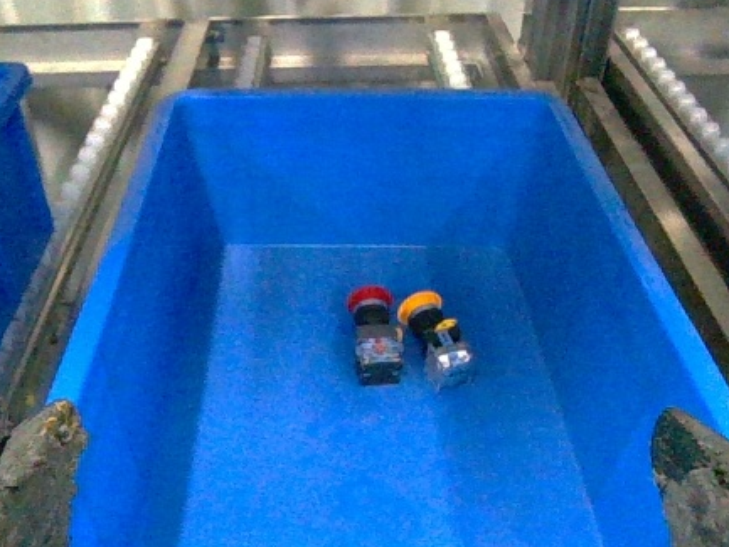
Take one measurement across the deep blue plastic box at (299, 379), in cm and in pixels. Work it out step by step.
True size ~ 34.4 cm
Endpoints: (57, 378), (722, 381)
Size in the image = sqrt((722 - 57)**2 + (381 - 378)**2) = 665 px
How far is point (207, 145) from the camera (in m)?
0.64
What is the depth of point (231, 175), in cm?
65.6
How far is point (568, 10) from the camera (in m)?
0.92
